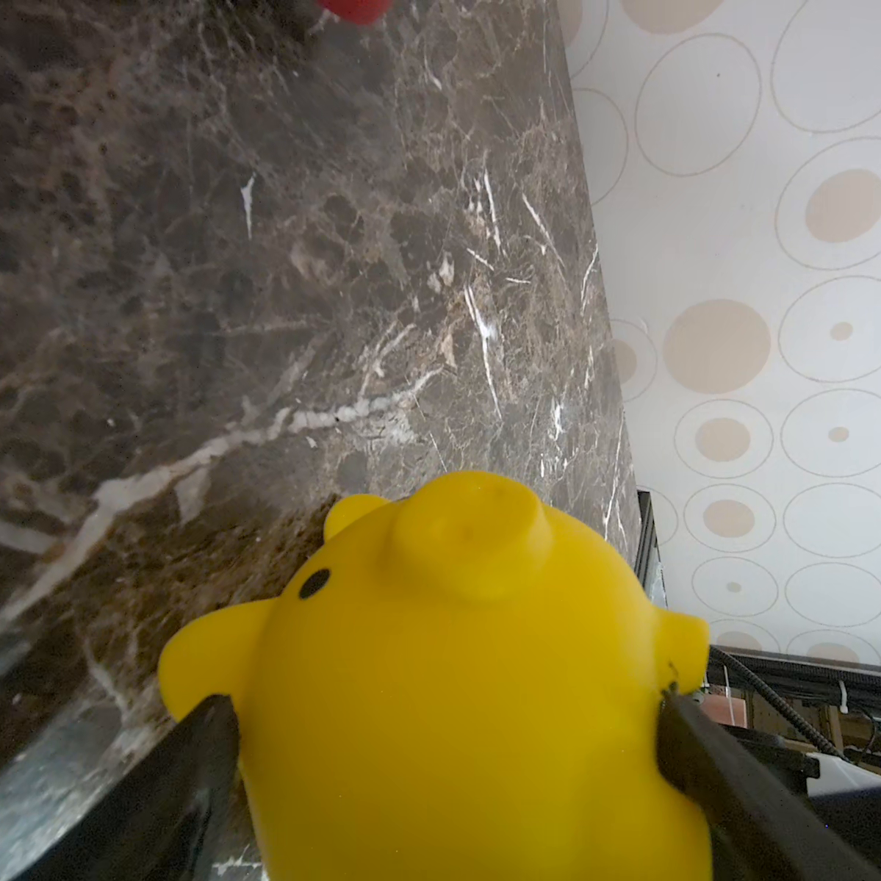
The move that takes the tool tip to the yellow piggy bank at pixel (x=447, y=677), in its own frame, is 0.1 cm to the right, 1.8 cm up and 0.6 cm back.
